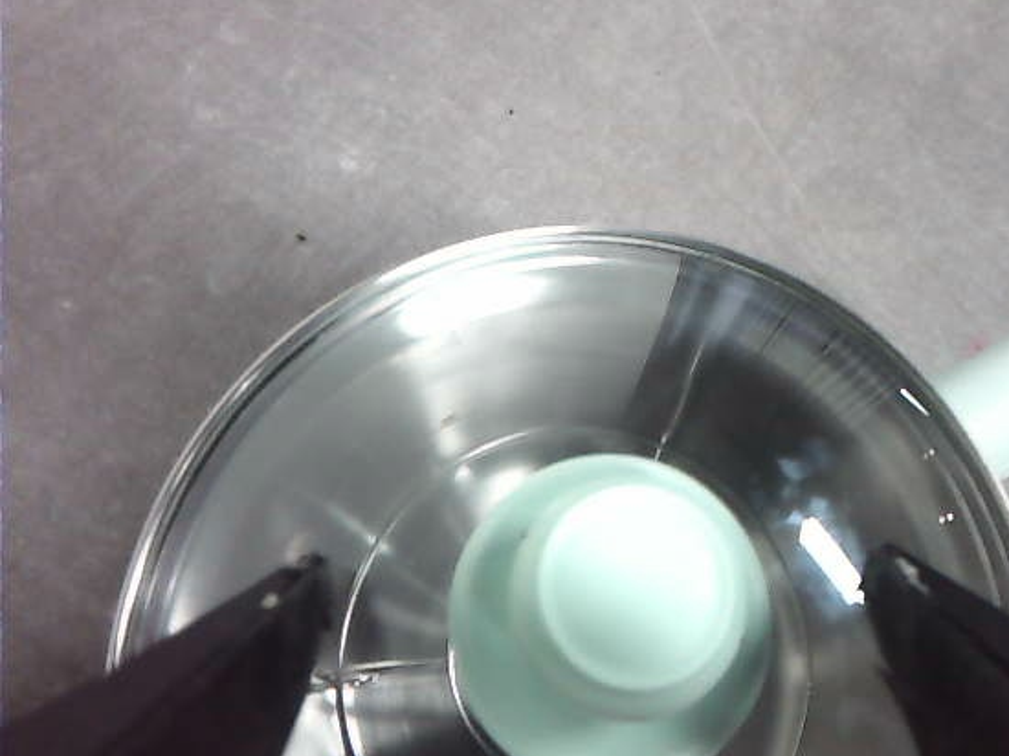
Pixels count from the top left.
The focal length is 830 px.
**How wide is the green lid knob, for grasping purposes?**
47 mm

